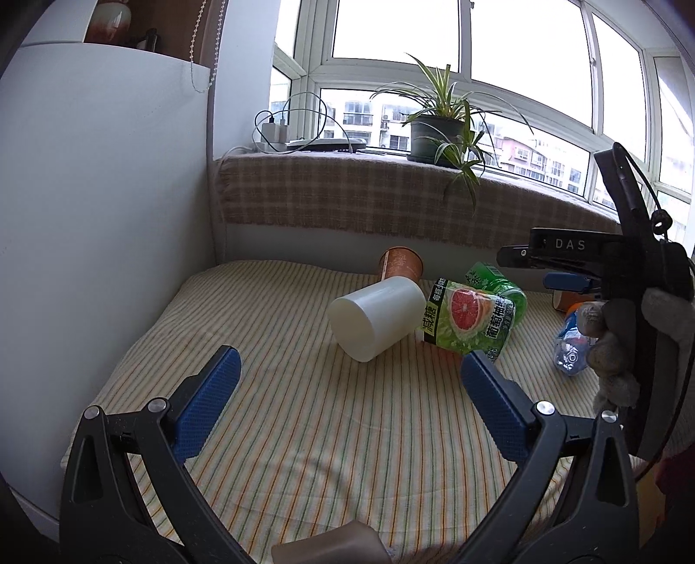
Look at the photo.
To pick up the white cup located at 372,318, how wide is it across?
6.5 cm

